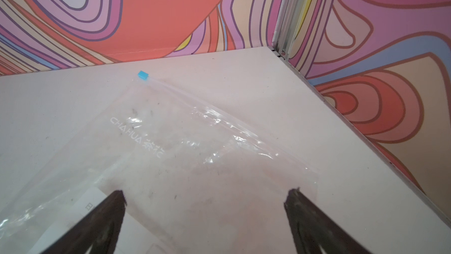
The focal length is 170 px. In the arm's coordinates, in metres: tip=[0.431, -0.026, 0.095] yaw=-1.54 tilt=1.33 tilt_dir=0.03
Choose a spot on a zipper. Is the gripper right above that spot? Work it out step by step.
Zipper: pixel (208, 106)
Where the gripper would land: (205, 241)
Gap right in the image ≈ 0.007 m
Gap up in the image ≈ 0.163 m
Image right, in the arm's axes = (cos(yaw), sin(yaw)) = (cos(-1.54), sin(-1.54)) = (0.031, -1.000)
Image up, in the arm's axes = (-sin(yaw), cos(yaw)) = (1.000, 0.031)
Move = gap right · image right + gap up · image up = 0.007 · (0.031, -1.000) + 0.163 · (1.000, 0.031) = (0.163, -0.002) m
New position = tip + move = (0.431, -0.026) + (0.163, -0.002) = (0.594, -0.028) m
Distance to move = √(0.163² + (-0.002)²) = 0.163 m
Lined up (within 0.02 m)? 0.163 ≥ 0.02, so no
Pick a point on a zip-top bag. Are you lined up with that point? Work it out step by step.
Zip-top bag: pixel (182, 161)
Where the gripper would land: (205, 241)
Gap right in the image ≈ -0.027 m
Gap up in the image ≈ 0.074 m
Image right, in the arm's axes = (cos(yaw), sin(yaw)) = (cos(-1.54), sin(-1.54)) = (0.031, -1.000)
Image up, in the arm's axes = (-sin(yaw), cos(yaw)) = (1.000, 0.031)
Move = gap right · image right + gap up · image up = -0.027 · (0.031, -1.000) + 0.074 · (1.000, 0.031) = (0.073, 0.029) m
New position = tip + move = (0.431, -0.026) + (0.073, 0.029) = (0.504, 0.003) m
Distance to move = √(0.073² + 0.029²) = 0.079 m
Lined up (within 0.02 m)? 0.079 ≥ 0.02, so no
